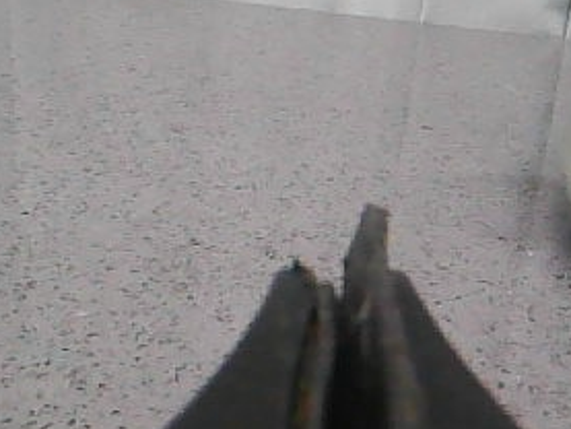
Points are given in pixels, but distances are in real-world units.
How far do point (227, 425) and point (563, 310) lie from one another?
0.292 metres

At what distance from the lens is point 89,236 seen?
38.4 cm

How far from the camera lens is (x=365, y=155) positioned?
1.596 ft

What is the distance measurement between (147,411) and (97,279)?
0.258 ft

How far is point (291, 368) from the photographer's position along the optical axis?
97 millimetres

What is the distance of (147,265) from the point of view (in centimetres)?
36.7

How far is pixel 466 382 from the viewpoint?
0.094m

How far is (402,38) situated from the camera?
0.722 metres

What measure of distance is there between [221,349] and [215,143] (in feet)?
0.610

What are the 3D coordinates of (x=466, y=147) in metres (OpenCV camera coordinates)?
(0.093, -0.034, 0.511)

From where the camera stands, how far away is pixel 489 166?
1.599ft

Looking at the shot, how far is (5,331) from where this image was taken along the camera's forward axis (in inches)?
12.63

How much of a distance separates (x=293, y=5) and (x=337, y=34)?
8.6 centimetres

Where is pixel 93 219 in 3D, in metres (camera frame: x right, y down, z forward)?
(-0.074, 0.002, 0.398)

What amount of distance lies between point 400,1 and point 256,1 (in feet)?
0.375

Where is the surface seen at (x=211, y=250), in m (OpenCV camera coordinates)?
(-0.027, 0.013, 0.381)

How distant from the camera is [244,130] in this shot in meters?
0.507

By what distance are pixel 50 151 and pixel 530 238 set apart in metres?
0.214
